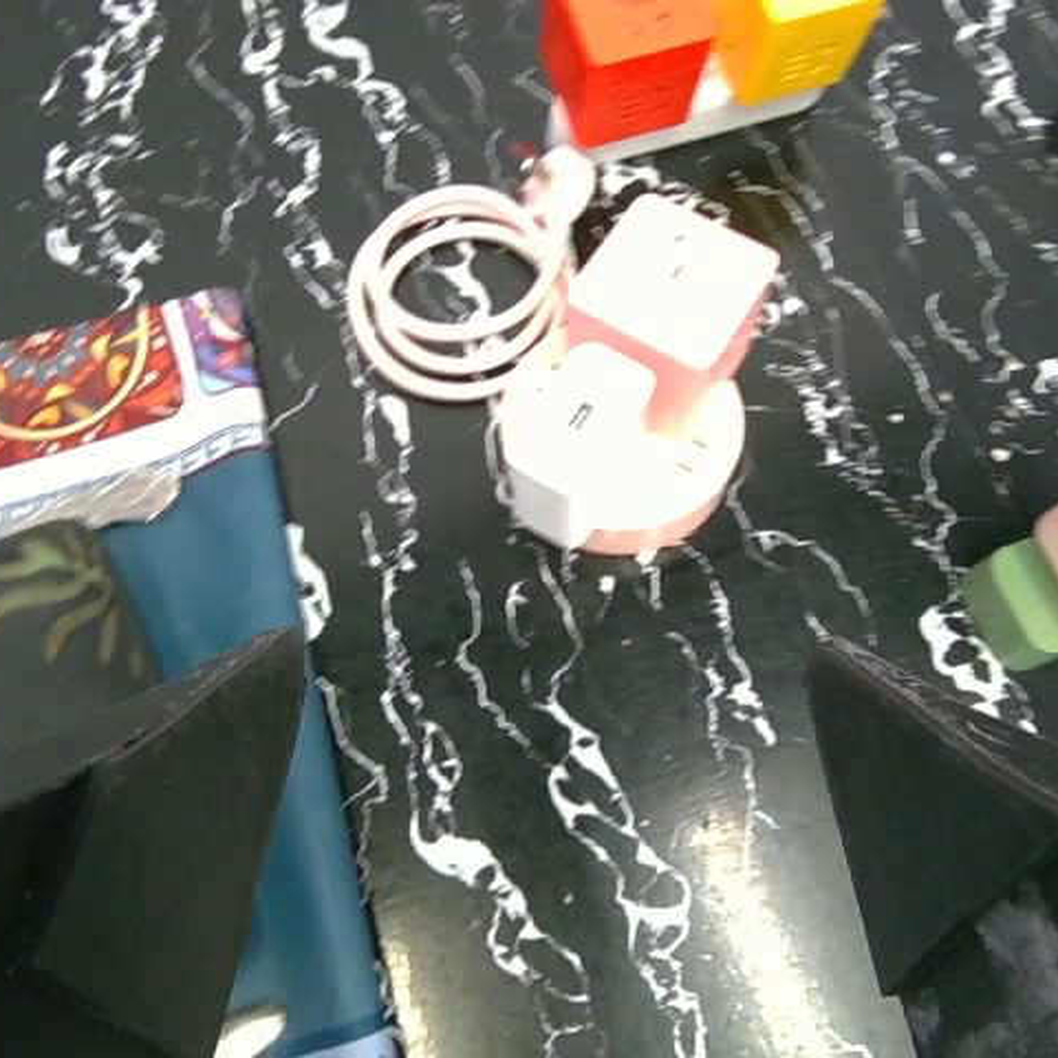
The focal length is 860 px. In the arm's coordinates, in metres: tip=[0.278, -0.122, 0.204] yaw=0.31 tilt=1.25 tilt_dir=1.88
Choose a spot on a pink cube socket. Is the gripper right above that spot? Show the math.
Pink cube socket: at (673, 287)
Where the gripper would land: (559, 777)
Error right in the picture ~ 0.039 m
Error up in the picture ~ 0.161 m
Picture right, in the arm's axes = (cos(yaw), sin(yaw)) = (cos(0.31), sin(0.31)) = (0.952, 0.305)
Picture up, in the arm's axes = (-sin(yaw), cos(yaw)) = (-0.305, 0.952)
Move = error right * picture right + error up * picture up = 0.039 * (0.952, 0.305) + 0.161 * (-0.305, 0.952) = (-0.012, 0.165) m
Target = tip + move = (0.278, -0.122) + (-0.012, 0.165) = (0.266, 0.043) m
Length of the move = sqrt((-0.012)**2 + 0.165**2) = 0.165 m
Lined up (within 0.02 m)? 0.165 >= 0.02, so no
